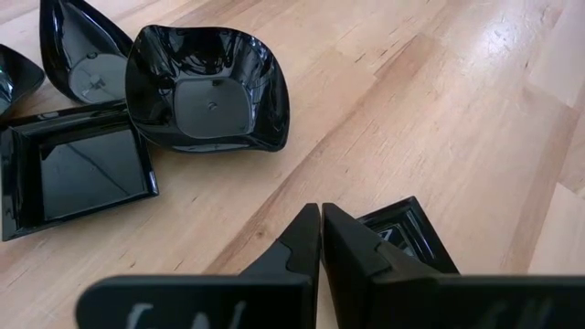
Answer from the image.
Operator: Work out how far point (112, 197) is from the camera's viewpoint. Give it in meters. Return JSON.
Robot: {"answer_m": 0.148}
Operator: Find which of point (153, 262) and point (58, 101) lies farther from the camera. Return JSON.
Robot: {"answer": "point (58, 101)"}
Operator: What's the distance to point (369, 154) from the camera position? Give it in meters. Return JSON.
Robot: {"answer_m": 0.187}
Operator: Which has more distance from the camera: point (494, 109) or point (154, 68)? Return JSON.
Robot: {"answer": "point (494, 109)"}
